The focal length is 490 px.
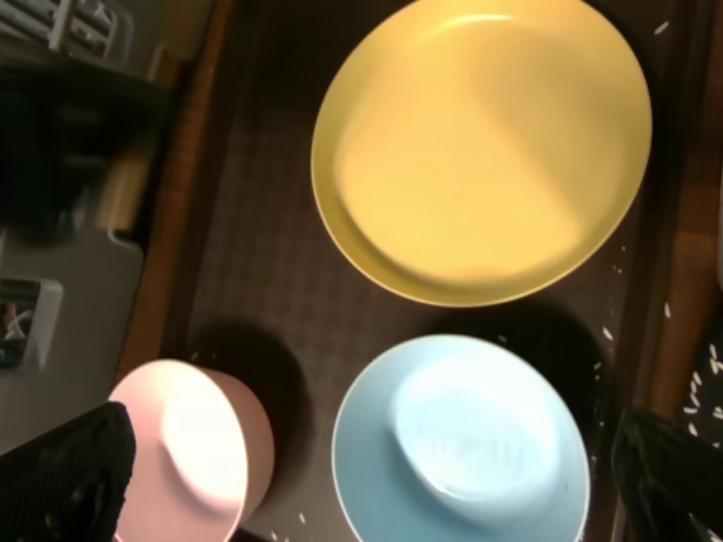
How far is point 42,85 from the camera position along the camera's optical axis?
0.17m

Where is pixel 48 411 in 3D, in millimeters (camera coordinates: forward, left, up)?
(341, 218, -98)

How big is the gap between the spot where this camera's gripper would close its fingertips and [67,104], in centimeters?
16.0

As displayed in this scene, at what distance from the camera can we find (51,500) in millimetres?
73

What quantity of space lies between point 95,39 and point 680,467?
0.38 m

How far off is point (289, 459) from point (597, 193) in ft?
0.78

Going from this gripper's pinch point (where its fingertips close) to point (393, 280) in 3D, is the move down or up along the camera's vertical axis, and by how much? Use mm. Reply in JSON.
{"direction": "up", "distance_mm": 29}

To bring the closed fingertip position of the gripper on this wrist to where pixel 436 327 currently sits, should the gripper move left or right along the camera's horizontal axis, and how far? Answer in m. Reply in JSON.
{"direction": "right", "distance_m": 0.042}

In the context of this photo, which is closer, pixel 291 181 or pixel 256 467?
pixel 256 467

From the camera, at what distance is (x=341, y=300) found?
30.7cm

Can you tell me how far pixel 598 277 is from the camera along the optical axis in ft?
0.82

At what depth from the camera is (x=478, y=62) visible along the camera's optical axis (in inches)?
11.24

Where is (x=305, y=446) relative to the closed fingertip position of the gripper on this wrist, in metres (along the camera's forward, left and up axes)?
(0.211, 0.036, -0.075)

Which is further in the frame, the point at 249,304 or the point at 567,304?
the point at 249,304

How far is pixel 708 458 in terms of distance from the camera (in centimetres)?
7.1

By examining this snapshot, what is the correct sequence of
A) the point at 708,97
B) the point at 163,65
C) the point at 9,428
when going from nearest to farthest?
the point at 708,97 → the point at 9,428 → the point at 163,65

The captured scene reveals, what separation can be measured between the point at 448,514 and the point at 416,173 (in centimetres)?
19.2

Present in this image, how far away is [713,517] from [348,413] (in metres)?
0.20

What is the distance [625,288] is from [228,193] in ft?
0.86

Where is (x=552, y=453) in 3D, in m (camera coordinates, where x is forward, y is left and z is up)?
(0.244, -0.096, -0.092)

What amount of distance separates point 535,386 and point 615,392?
41mm

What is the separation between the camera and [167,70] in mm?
367

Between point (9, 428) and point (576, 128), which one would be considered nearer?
point (576, 128)

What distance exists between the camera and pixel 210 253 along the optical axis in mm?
352

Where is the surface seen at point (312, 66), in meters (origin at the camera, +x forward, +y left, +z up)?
(0.336, 0.034, 0.141)

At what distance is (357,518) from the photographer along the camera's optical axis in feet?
0.80

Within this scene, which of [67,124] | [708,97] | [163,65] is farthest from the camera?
[163,65]
